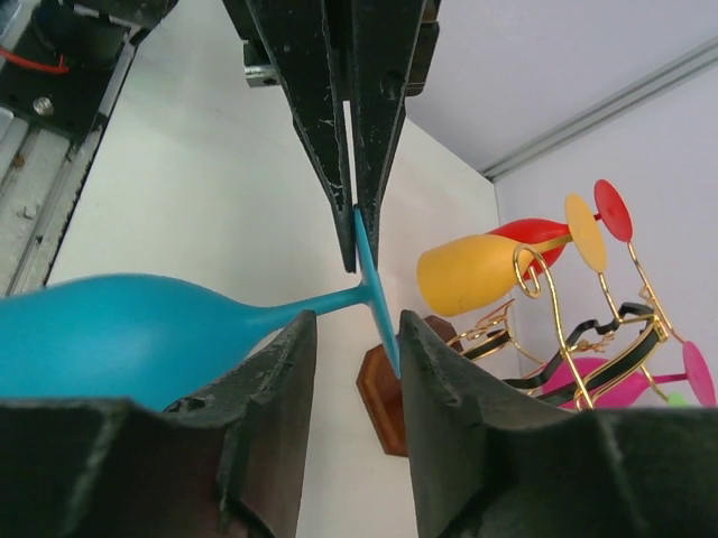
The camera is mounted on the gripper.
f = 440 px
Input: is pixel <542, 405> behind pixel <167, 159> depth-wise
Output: No
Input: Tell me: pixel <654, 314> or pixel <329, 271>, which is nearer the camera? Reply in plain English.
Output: Between pixel <654, 314> and pixel <329, 271>, the lens is nearest to pixel <654, 314>.
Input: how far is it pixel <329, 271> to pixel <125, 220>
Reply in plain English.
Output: The 3D distance between pixel <329, 271> and pixel <125, 220> comes to 232 mm.
